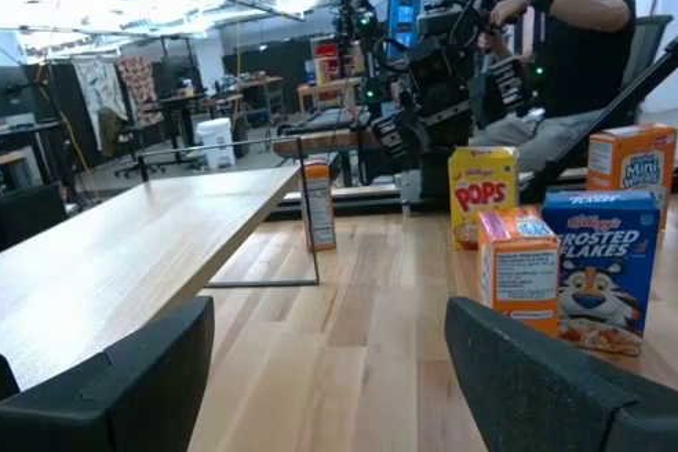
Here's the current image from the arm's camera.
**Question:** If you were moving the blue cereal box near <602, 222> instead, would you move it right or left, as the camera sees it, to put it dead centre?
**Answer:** left

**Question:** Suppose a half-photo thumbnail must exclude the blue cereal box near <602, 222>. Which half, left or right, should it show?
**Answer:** left

